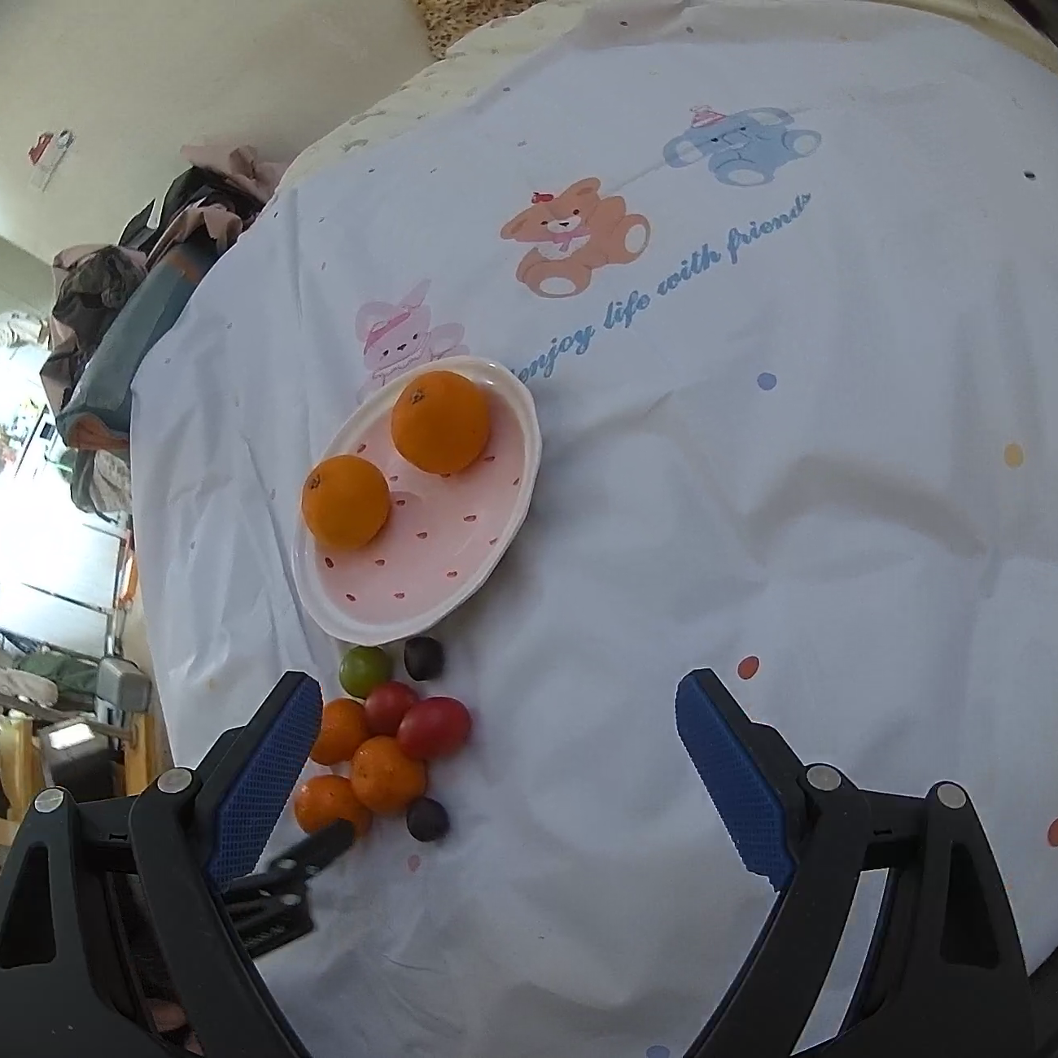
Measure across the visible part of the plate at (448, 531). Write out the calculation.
Physical span ≈ 19.5 cm
Opposite edges: (329, 634), (501, 366)
Apparent span = √((501 - 329)² + (634 - 366)²) = 318 px
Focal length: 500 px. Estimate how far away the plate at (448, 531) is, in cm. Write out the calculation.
Distance = focal length · physical span / apparent span = 500 · 19.5 / 318 = 30.7 cm
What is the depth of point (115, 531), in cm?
219.3
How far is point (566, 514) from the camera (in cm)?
25.5
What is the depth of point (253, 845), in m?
0.072
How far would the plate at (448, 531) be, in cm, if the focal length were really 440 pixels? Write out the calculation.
Distance = focal length · physical span / apparent span = 440 · 19.5 / 318 = 27.0 cm
